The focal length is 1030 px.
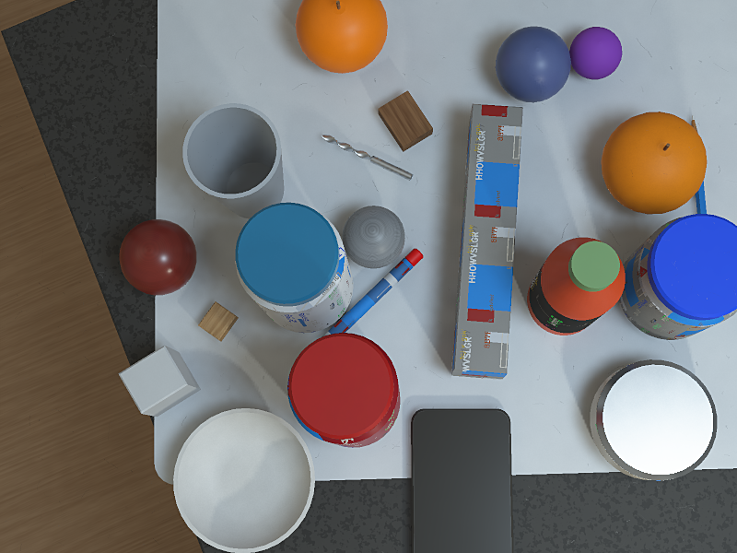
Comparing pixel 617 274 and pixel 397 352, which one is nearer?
pixel 617 274

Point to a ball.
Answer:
[595, 52]

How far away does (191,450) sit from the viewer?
2.462 feet

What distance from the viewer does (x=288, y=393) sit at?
0.645 metres

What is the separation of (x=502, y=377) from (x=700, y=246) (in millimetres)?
169

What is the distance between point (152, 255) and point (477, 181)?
0.792 feet

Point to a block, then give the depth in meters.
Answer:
(159, 382), 0.733 meters

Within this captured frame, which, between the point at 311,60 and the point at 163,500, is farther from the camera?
the point at 163,500

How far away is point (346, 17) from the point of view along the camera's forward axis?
76.1cm

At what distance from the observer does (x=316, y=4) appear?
0.767 m

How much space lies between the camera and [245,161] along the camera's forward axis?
2.636ft

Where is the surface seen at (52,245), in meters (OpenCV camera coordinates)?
(-0.478, -0.047, 1.564)

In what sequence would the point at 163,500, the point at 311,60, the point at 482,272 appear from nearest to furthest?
the point at 482,272
the point at 311,60
the point at 163,500

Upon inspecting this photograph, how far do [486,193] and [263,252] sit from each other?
0.184m

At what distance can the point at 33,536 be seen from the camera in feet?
4.879

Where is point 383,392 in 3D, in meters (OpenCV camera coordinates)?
(0.009, 0.070, 0.624)

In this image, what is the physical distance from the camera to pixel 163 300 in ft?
2.606

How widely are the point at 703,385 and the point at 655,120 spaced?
0.192 metres

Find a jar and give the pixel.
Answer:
(345, 390)

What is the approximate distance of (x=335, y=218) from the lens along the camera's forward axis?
31.52 inches

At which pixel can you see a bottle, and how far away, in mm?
(576, 286), 660 mm
